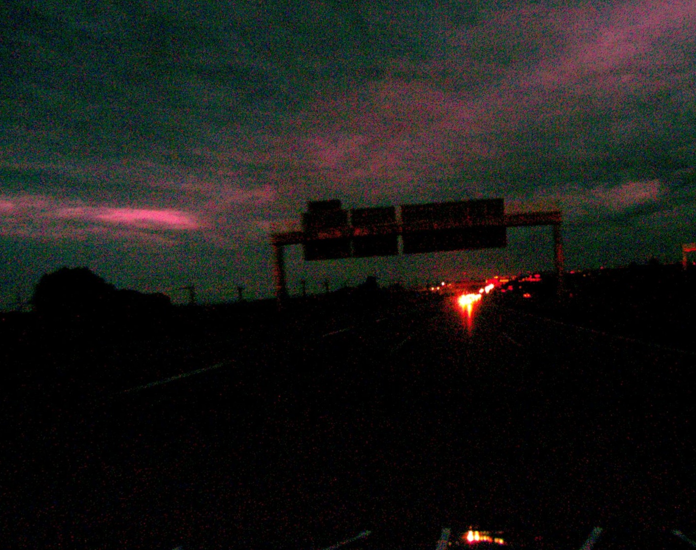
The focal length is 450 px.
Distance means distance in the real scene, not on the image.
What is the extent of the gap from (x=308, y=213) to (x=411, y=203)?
362 inches

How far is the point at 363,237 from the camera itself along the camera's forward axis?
40.1 meters

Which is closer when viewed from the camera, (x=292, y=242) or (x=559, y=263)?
(x=559, y=263)

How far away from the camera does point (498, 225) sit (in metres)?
36.0

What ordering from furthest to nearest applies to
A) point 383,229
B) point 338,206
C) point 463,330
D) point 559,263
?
point 338,206, point 383,229, point 559,263, point 463,330

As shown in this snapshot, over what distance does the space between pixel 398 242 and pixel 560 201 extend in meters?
14.3

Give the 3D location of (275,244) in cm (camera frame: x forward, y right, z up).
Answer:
(4145, -610, 261)

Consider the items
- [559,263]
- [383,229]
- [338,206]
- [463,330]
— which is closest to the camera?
[463,330]

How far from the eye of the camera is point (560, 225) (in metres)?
34.7

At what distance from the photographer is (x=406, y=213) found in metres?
39.5

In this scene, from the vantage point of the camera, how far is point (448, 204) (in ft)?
116

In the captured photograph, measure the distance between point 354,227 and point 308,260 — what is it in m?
5.53

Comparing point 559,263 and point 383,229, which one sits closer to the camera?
point 559,263

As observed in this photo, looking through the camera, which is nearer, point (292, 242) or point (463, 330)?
point (463, 330)

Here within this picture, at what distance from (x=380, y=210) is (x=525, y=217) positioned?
12.7m

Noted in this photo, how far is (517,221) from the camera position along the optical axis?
35.5 metres

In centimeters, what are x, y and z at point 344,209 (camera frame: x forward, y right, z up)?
(4110, -23, 577)

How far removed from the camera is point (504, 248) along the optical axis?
37071 millimetres

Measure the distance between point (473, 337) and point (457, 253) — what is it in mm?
24979

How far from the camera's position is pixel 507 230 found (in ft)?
121

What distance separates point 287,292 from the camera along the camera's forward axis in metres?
42.0

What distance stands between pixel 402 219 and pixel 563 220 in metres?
13.6

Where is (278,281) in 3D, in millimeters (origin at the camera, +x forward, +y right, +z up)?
(41305, -5926, -566)
